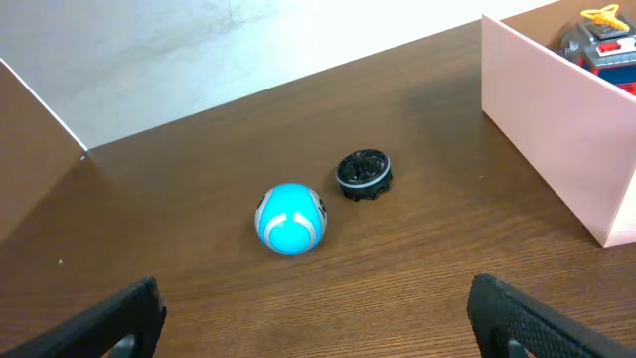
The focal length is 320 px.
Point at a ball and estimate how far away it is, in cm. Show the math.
Location: (289, 218)
Edge pixels: (254, 218), (326, 218)
Apparent span = 326 - 254 = 72 px
Physical span ≈ 5.8 cm
Distance = focal length * physical span / apparent span = 320 * 5.8 / 72 = 25.8 cm
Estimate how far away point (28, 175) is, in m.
0.551
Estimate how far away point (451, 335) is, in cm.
19.7
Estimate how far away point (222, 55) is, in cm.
55.7
